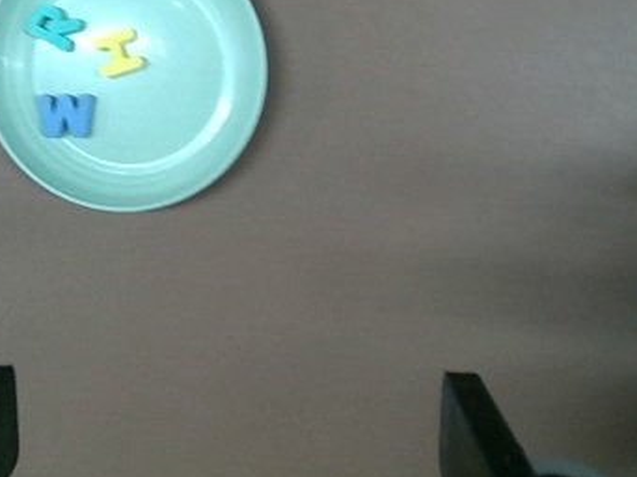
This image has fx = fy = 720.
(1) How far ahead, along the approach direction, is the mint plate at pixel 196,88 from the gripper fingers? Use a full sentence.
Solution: Only counting the approach direction, the mint plate at pixel 196,88 is forward of the fingertip plane by 36.1 cm.
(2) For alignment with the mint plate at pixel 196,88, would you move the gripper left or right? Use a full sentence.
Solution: Relative to my fingers, the mint plate at pixel 196,88 is on my left.
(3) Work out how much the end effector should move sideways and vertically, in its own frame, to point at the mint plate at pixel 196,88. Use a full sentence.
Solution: In the gripper's own frame, pointing the fingers straight at the mint plate at pixel 196,88 calls for a shift of 4.7 cm to the left and 6.4 cm up.
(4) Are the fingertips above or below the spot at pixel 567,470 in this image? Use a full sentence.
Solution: The fingertips appear above the spot at pixel 567,470 in the image.
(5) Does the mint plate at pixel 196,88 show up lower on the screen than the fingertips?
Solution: No.
